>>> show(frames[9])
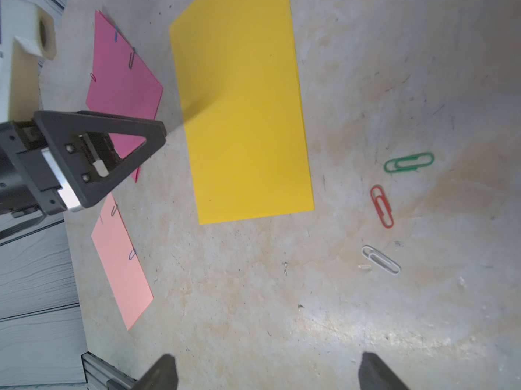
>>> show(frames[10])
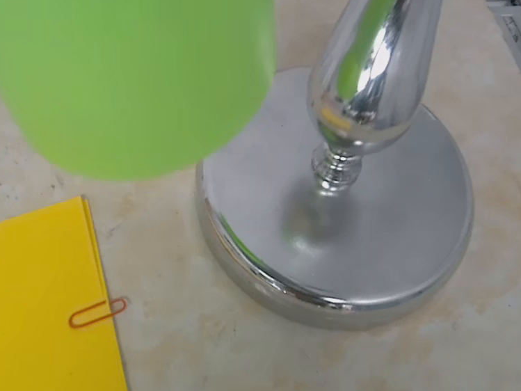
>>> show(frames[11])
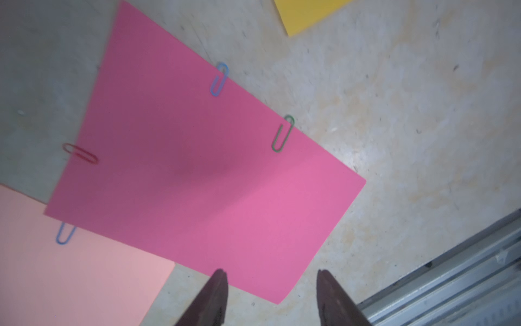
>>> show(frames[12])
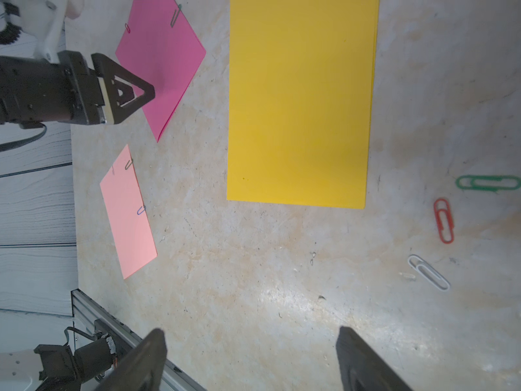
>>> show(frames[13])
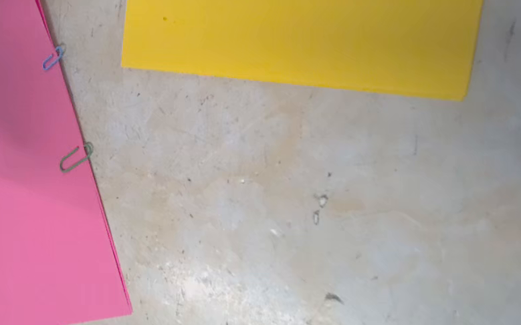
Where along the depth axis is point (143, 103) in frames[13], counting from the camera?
Maybe 219mm.
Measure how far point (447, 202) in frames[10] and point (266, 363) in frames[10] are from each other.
~113mm
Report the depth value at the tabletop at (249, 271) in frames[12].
240mm from the camera.
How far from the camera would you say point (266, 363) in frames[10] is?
Roughly 216mm.
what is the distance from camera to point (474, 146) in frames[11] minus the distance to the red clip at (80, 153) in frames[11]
I'd say 38mm.
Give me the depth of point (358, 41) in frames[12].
About 175mm.
